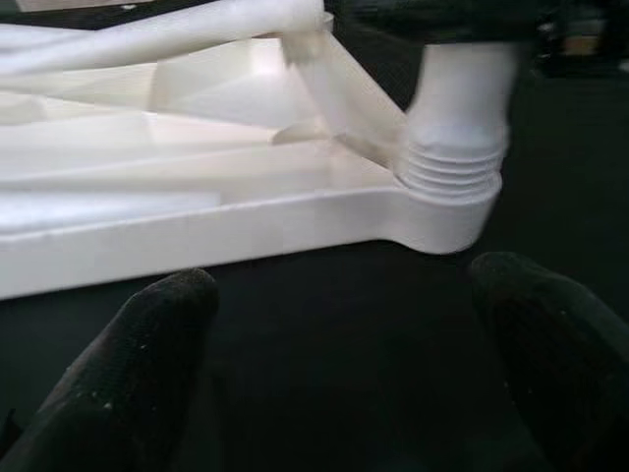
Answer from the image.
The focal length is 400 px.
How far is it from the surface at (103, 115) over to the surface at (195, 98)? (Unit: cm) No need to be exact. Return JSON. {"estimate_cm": 10}
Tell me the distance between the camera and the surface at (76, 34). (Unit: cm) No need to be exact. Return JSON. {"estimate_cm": 28}
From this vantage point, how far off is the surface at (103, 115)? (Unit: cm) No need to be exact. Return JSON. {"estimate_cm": 22}
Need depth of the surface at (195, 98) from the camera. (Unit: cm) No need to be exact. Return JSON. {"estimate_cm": 31}
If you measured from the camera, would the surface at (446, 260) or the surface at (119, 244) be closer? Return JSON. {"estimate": "surface at (119, 244)"}
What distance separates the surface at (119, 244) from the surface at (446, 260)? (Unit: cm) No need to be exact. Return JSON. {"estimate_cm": 15}
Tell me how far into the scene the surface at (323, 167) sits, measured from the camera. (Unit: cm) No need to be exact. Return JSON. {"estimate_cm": 21}
